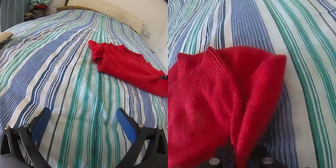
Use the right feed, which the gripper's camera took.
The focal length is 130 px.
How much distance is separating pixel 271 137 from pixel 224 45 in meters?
0.138

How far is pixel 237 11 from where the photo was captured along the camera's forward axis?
214 millimetres

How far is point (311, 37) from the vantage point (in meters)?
0.121

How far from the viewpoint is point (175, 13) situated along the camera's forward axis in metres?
0.812

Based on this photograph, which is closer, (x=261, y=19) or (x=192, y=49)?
(x=261, y=19)

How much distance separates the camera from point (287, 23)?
143 millimetres

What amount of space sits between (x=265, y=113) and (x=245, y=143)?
3.0 centimetres

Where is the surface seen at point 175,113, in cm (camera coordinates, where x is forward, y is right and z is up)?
(15.9, -10.9, -4.0)

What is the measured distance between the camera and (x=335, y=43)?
0.104m

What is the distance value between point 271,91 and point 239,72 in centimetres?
4.7

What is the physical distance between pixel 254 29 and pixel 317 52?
9.1 centimetres

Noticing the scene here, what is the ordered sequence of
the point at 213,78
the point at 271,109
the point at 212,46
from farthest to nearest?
the point at 212,46, the point at 213,78, the point at 271,109

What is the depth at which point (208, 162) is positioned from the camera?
0.067 m

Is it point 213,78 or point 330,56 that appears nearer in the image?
point 330,56

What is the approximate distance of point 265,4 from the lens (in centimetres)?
18.2

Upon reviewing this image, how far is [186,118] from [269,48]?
132 millimetres

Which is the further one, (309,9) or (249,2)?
(249,2)

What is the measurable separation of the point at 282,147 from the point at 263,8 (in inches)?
7.45

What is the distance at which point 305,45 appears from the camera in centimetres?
12.2

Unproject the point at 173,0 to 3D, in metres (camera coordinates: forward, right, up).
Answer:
(0.896, -0.712, 0.839)

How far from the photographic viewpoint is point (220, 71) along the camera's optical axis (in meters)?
0.152

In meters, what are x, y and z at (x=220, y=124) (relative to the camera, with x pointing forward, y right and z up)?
(0.126, -0.032, -0.041)

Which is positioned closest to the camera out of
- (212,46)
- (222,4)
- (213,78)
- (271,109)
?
(271,109)
